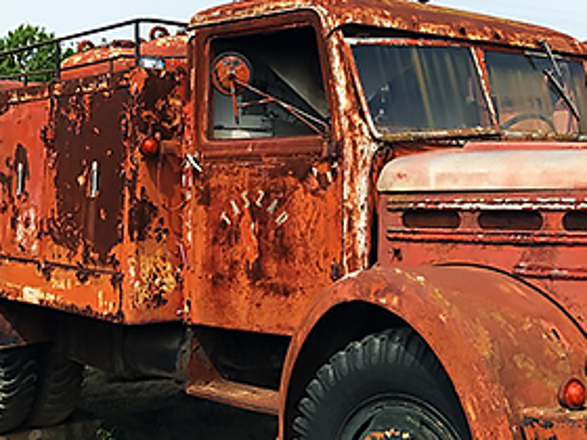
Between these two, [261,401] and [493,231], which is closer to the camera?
[493,231]

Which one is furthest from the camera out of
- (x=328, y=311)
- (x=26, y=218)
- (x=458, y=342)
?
(x=26, y=218)

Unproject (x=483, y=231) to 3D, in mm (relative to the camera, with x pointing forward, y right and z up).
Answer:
(3913, 735, -44)

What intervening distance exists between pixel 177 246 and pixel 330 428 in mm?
1515

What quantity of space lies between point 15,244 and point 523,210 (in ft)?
11.5

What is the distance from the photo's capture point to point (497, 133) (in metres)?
4.51

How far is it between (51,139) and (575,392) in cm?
362

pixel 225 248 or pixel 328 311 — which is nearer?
pixel 328 311

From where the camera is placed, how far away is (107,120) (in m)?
5.28

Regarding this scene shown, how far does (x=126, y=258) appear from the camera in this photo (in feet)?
16.5

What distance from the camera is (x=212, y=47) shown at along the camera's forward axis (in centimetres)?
493

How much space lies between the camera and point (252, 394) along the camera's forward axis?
4.76 metres

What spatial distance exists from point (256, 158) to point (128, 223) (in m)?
0.77

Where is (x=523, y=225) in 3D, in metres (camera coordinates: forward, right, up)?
(3.78, 0.86, -0.02)

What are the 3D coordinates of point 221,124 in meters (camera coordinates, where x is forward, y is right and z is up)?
(4.95, -0.34, 0.46)

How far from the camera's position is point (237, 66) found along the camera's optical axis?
4.39 m

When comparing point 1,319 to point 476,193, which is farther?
point 1,319

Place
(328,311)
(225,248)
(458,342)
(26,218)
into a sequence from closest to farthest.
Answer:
(458,342) → (328,311) → (225,248) → (26,218)

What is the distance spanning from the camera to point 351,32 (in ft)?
14.5

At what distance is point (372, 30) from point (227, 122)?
89cm

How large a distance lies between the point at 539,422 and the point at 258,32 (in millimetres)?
2342

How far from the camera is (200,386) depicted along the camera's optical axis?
5.04 m

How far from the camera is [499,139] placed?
450cm
